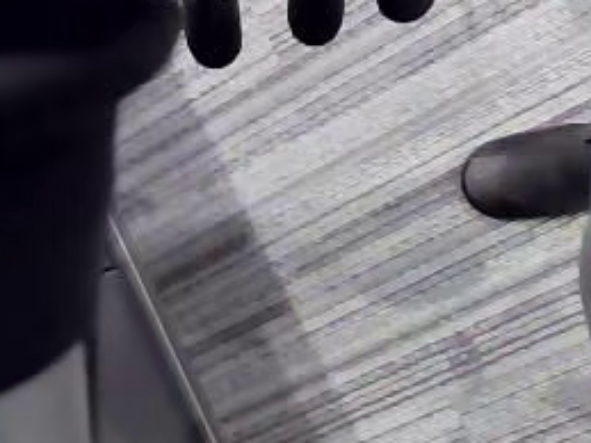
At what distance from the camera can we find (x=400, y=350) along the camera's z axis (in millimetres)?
604

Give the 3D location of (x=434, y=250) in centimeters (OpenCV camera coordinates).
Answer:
(11.4, 2.3, 59.2)

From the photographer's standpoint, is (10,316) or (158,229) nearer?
(10,316)

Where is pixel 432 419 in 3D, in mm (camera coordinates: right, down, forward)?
(112, 164, 602)

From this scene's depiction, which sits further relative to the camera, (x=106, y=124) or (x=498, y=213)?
(x=498, y=213)

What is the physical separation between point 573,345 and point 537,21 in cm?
25.8

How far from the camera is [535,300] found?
575 millimetres

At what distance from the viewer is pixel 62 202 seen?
59 millimetres

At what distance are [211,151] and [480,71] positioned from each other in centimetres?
24.4

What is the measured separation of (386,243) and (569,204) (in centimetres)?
14.4

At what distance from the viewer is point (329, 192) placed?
0.61 metres

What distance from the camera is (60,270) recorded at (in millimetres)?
61

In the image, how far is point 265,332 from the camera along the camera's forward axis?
2.077 ft

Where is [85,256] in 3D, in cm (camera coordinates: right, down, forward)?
(-2.0, 0.3, 6.5)

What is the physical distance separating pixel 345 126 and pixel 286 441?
287 mm

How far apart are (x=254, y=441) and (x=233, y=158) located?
0.26 metres

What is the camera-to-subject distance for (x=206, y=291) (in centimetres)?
64.3

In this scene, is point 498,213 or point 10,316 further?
point 498,213

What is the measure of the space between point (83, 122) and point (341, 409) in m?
0.59

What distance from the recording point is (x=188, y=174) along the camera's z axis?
641 millimetres

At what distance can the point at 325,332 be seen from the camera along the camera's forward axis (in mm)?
620
